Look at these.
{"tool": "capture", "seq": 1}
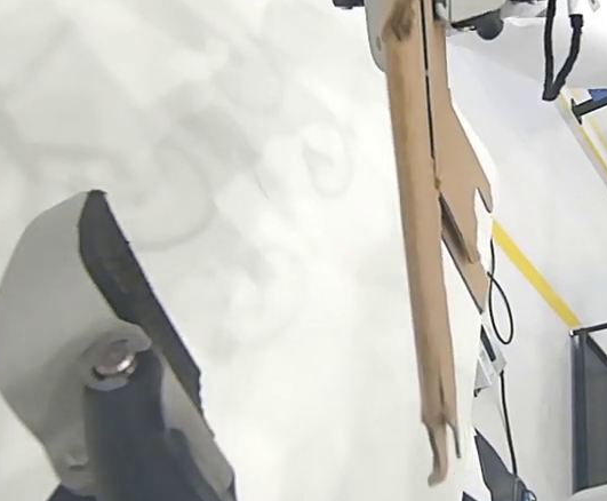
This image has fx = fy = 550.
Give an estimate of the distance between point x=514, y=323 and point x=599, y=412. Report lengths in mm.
561 mm
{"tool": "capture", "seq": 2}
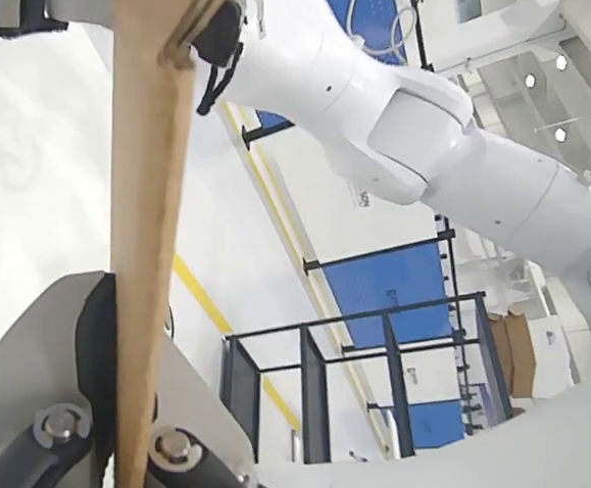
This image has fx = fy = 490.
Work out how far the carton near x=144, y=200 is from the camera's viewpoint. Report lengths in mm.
67 mm
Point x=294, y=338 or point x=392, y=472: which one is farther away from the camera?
Point x=294, y=338
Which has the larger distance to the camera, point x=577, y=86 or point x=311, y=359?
Point x=577, y=86
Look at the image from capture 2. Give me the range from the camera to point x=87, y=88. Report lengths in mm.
549 mm
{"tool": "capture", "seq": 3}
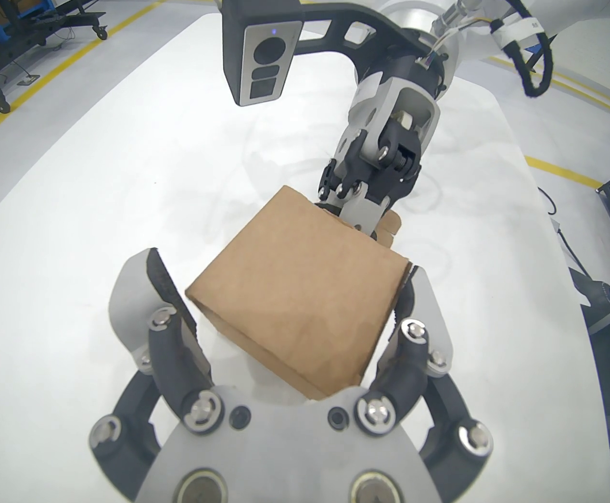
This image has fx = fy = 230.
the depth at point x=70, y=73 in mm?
1286 mm
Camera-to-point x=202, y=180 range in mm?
227 mm
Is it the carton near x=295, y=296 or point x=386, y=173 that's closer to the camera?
The carton near x=295, y=296
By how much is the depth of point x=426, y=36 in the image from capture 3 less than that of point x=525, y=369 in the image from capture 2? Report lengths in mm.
1790 mm
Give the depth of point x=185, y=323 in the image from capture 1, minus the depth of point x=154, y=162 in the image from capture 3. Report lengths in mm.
104 mm
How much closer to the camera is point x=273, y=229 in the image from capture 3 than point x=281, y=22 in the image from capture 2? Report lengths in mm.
243 mm
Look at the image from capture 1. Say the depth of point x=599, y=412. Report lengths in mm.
1996 mm
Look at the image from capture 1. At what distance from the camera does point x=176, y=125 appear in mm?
362 mm
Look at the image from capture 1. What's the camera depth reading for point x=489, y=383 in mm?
1608 mm
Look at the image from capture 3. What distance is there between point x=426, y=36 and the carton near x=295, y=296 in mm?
189 mm
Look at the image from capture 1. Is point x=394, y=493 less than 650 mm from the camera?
Yes
